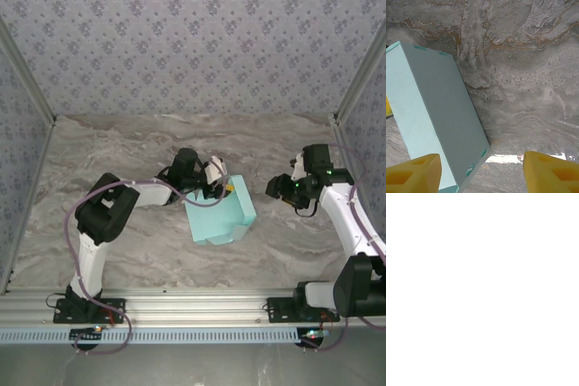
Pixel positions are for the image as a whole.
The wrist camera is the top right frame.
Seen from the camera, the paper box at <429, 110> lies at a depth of 15.7 centimeters.
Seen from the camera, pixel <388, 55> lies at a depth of 16.3 centimeters.
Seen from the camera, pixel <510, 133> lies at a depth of 23.2 centimeters.
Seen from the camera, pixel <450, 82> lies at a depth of 21.5 centimeters.
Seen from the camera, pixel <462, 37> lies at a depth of 24.1 centimeters.
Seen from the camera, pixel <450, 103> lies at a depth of 19.3 centimeters.
